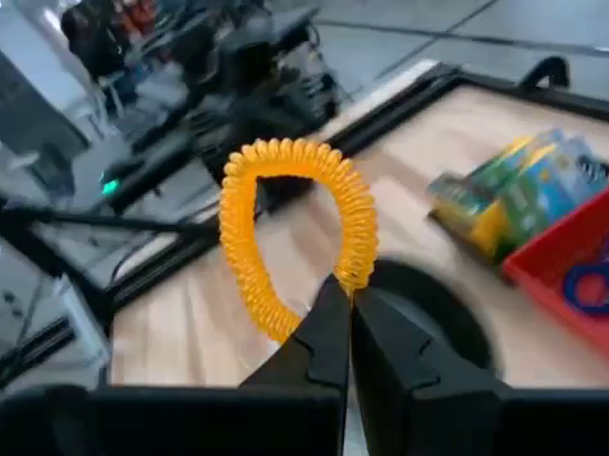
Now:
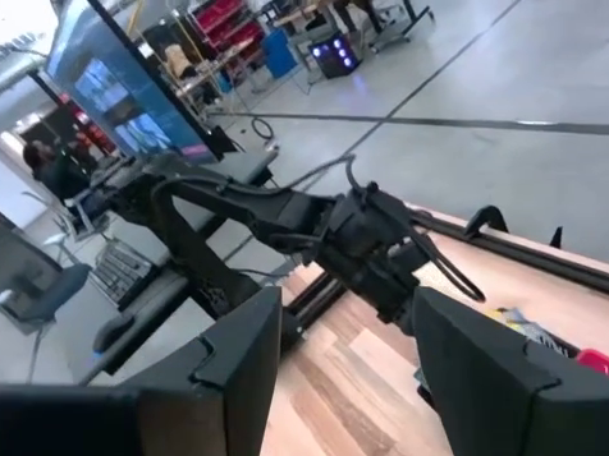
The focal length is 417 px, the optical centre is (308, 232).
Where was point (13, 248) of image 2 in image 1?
[47, 120]
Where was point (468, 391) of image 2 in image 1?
on the gripper
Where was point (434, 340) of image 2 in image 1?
on the gripper
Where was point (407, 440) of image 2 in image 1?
hidden
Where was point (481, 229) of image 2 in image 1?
[539, 83]
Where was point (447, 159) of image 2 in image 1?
hidden
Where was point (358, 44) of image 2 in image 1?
out of view
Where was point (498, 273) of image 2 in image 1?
[550, 126]
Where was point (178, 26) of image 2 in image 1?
out of view
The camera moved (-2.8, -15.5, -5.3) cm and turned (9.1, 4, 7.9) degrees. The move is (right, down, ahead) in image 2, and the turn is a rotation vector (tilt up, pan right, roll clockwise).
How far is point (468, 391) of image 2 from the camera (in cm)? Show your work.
Match in image 1: it moves with the camera, so can't triangulate
Estimated depth ≈ 7.6 cm
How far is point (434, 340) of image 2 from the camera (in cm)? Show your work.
Match in image 1: it moves with the camera, so can't triangulate
Estimated depth ≈ 9.0 cm
